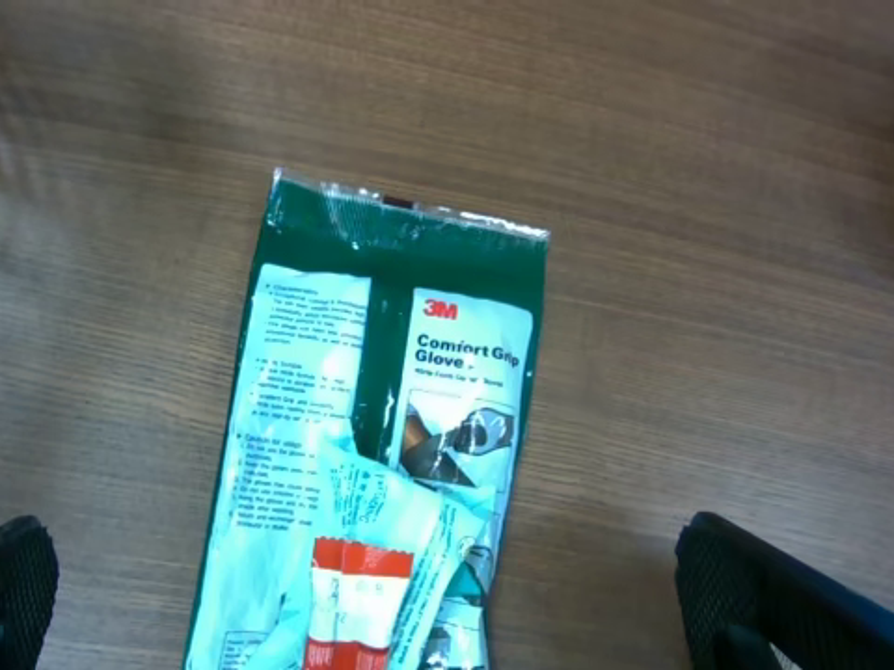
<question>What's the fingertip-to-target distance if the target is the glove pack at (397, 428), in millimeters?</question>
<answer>It measures 171 millimeters.</answer>
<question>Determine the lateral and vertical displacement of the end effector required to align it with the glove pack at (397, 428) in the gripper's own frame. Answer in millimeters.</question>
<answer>It's 11 millimeters right and 81 millimeters down.</answer>
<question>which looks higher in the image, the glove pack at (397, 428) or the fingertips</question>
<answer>The glove pack at (397, 428) is higher in the image.</answer>
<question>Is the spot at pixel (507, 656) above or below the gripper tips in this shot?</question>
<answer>The spot at pixel (507, 656) appears below the gripper tips in the shot.</answer>
